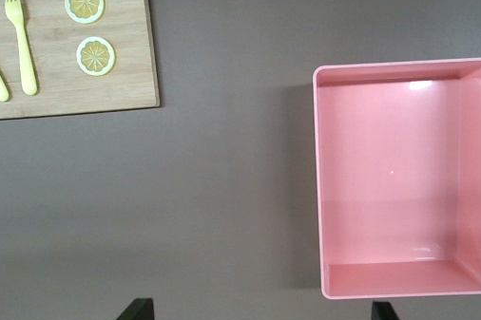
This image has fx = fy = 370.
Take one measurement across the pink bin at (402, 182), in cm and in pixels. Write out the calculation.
Real size ≈ 32.3 cm
Opposite edges: (406, 61), (415, 295)
Size in pixels = √((415 − 406)² + (295 − 61)²) = 234 px
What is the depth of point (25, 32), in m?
0.564
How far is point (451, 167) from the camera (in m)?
0.586
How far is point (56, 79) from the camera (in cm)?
57.6
